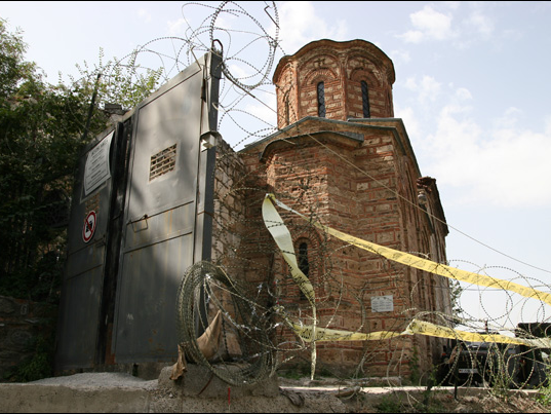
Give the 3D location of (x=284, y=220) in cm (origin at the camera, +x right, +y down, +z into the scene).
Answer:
(17, 24, 868)

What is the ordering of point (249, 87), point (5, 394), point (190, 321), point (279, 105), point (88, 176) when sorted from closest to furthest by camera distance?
point (5, 394) < point (190, 321) < point (249, 87) < point (88, 176) < point (279, 105)

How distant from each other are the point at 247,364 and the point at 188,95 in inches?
147

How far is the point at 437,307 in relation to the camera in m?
12.4

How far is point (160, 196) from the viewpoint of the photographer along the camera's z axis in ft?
20.9

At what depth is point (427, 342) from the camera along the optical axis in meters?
9.66

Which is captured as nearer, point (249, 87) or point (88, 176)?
point (249, 87)

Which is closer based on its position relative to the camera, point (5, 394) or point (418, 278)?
point (5, 394)

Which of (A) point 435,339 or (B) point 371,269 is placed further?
(A) point 435,339

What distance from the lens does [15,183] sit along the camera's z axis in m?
8.48

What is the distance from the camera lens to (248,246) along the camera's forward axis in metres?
8.72

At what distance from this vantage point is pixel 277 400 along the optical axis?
4.59m

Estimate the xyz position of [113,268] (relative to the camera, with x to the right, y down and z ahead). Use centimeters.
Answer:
(-237, 90, 689)

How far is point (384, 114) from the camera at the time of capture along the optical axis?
1308 centimetres

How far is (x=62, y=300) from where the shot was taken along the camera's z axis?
25.3 ft

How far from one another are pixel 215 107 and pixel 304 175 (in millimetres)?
3370

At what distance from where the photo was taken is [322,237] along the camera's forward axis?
28.2 ft

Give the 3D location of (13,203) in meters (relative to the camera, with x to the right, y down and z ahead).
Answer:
(-4.53, -0.05, 8.14)

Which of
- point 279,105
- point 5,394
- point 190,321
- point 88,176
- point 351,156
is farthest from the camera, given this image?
point 279,105

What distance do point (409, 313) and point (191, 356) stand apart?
16.7ft

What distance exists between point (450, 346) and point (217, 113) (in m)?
8.11

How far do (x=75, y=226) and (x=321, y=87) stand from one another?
7642 mm

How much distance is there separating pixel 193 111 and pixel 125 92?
28.7 feet
